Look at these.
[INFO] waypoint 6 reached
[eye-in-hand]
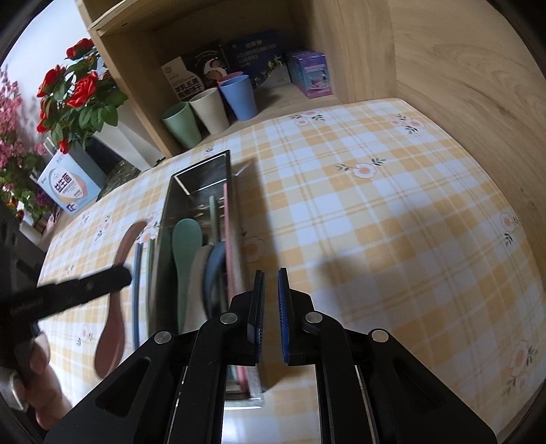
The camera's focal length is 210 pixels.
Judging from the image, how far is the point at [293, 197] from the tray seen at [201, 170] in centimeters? 13.8 cm.
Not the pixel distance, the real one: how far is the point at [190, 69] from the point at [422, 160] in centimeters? 57.5 cm.
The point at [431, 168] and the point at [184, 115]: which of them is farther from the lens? The point at [184, 115].
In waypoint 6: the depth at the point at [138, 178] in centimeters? 41.4 cm.
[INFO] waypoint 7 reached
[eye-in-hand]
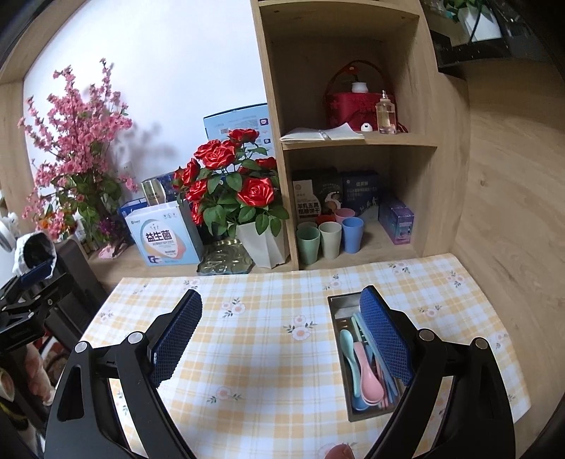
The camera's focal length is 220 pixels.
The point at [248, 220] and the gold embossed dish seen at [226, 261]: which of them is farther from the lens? The gold embossed dish seen at [226, 261].
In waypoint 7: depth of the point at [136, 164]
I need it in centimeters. 87.3 cm.
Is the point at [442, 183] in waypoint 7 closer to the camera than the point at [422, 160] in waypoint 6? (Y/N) N.
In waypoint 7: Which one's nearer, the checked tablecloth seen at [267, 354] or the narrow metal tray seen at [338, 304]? The checked tablecloth.
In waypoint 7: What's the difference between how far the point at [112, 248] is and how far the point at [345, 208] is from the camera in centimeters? 19.1 cm.
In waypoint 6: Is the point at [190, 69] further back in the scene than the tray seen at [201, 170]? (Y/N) Y.
